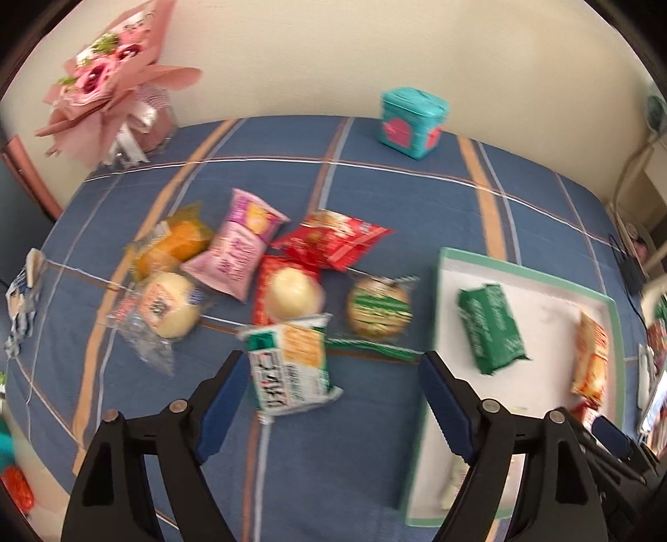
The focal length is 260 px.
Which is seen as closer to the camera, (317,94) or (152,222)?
(152,222)

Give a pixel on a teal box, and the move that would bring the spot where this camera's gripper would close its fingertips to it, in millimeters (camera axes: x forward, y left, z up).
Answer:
[412,121], offset (142, -105, 250)

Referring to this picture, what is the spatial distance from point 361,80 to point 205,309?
0.44m

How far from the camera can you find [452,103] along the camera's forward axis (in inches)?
13.40

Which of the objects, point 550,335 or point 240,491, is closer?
point 240,491

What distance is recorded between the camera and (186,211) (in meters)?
0.23

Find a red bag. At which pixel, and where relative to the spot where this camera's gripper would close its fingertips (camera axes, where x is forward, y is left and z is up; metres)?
[333,242], offset (0.063, -0.001, 0.069)

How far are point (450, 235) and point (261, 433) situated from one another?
266 millimetres

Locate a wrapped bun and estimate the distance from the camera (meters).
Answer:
(291, 294), 0.182 meters

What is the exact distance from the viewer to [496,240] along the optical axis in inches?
9.97

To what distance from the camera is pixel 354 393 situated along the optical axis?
190 mm

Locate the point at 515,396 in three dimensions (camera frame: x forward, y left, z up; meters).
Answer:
(0.176, -0.169, -0.102)

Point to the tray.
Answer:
[441, 300]

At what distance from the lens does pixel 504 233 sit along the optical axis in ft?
0.84

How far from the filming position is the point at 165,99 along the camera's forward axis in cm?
28.2

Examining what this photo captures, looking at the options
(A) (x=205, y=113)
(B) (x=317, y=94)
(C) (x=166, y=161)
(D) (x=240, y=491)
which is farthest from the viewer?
(A) (x=205, y=113)

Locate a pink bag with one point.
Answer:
(241, 254)

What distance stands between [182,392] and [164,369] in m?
0.03

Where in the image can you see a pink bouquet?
(112, 84)

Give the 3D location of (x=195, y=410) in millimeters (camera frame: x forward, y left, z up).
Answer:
(65, 43, -39)

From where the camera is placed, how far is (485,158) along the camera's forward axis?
334 mm

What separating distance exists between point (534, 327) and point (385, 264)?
0.582 ft

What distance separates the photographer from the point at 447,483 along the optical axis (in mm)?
142
